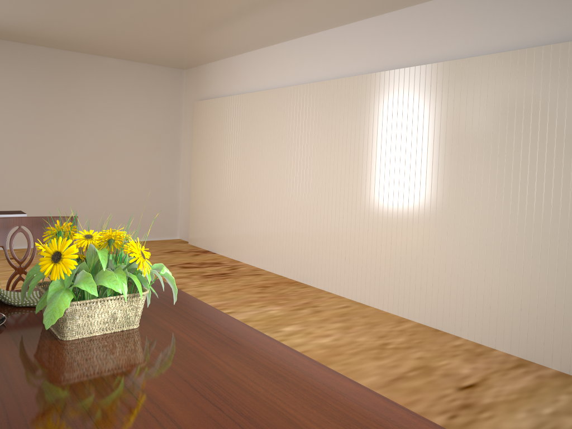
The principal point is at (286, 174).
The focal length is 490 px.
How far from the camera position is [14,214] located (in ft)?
9.03

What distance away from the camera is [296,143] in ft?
16.2

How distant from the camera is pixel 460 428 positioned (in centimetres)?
222

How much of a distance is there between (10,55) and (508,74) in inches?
213

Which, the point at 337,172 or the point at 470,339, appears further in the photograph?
the point at 337,172

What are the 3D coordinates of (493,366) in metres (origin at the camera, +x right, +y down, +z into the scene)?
(1.24, 1.14, 2.95)

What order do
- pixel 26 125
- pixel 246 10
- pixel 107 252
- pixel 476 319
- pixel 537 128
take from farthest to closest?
pixel 26 125 > pixel 246 10 > pixel 476 319 > pixel 537 128 > pixel 107 252

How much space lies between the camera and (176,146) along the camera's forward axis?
713 centimetres

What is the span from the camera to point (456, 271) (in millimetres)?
3481

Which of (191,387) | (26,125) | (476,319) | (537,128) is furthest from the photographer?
(26,125)

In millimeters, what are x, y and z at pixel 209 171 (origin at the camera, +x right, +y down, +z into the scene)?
(-991, -49, 6368)

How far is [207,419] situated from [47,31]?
5.44 m

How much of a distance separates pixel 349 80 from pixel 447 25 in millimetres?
983

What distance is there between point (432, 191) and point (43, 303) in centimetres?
306

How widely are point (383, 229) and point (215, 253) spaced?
2747 mm

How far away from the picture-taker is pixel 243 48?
18.6 ft

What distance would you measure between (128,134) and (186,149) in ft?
2.71

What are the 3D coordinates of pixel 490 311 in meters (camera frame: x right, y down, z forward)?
(1.35, 0.91, 3.27)

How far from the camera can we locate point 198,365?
3.06 feet

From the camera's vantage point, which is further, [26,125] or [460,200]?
[26,125]

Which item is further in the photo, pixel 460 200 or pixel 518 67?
pixel 460 200

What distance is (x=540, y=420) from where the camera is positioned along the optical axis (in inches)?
91.3

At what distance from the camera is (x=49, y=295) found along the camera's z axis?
1.01 meters
